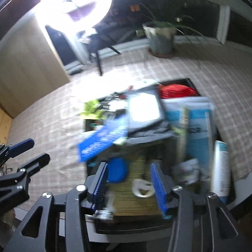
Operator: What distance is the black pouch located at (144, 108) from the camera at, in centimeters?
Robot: 21.4
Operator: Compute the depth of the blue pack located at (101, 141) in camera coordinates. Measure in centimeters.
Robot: 22.0
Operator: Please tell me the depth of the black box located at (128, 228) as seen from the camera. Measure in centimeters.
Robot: 16.4
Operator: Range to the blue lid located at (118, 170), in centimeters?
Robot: 19.5
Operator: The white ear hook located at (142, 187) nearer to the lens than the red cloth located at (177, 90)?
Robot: yes
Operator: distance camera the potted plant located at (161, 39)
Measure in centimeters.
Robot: 38.5
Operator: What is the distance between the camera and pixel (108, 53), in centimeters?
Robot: 52.2
